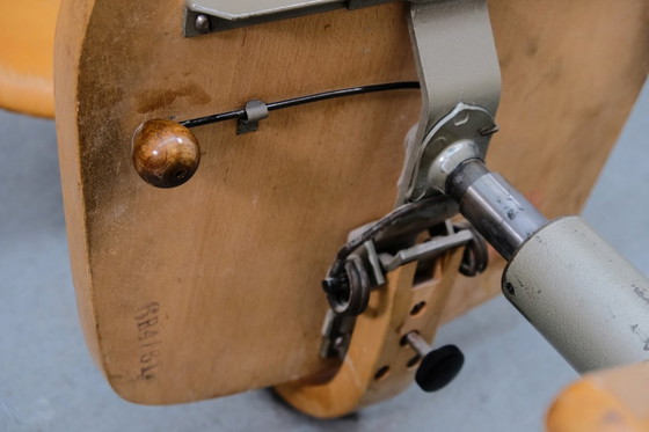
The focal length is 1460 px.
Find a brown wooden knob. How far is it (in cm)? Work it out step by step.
Pixel: (165, 153)
Edges: (140, 125), (188, 178)
Span in the image = sqrt((188 - 140)^2 + (178 - 125)^2) = 72 px
Physical span: about 3.7 cm
Depth = focal length * physical span / span in the image = 1460 * 3.7 / 72 = 75.0 cm
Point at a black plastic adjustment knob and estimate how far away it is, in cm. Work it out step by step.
Pixel: (439, 367)
Edges: (420, 386), (459, 350)
Span in the image = sqrt((459 - 420)^2 + (386 - 350)^2) = 53 px
Physical span: about 3.4 cm
Depth = focal length * physical span / span in the image = 1460 * 3.4 / 53 = 93.7 cm
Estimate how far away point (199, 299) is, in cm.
89.6
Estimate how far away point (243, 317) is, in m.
0.933
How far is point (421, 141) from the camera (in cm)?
85.8
